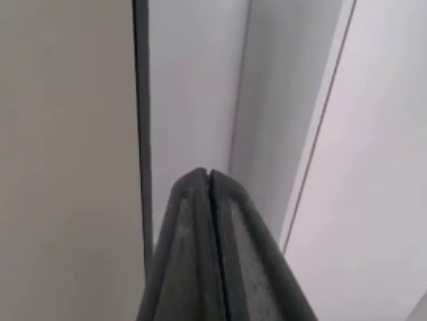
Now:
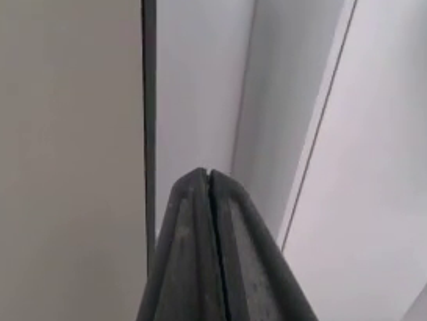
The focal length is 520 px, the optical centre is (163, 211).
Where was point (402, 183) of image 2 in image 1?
[404, 188]
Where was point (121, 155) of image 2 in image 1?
[116, 168]
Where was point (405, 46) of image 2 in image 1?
[406, 51]
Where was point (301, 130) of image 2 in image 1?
[299, 137]
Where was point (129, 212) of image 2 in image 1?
[125, 224]
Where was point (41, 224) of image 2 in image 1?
[36, 238]
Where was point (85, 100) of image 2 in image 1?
[77, 113]
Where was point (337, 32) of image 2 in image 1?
[335, 38]
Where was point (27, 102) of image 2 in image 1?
[18, 116]
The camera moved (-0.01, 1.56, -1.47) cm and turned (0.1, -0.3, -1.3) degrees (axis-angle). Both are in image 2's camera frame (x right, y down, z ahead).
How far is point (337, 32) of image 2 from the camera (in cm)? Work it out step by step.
Same point in image 1: (335, 38)
Lens distortion: small
Corrected for the turn = (335, 38) rotated by (-0.1, 0.3, 1.3) degrees = (342, 43)
Disparity in y = 43 − 32 = 11 px
Pixels from centre = 43 − 211 = -168 px
Depth = (focal length × move down − pixels from centre × move ahead) ÷ disparity = (520 × 1.56 − (-168) × (-1.47)) ÷ 11 = (811.2 − 246.96) ÷ 11 = 564.24 ÷ 11 = 51.3 cm
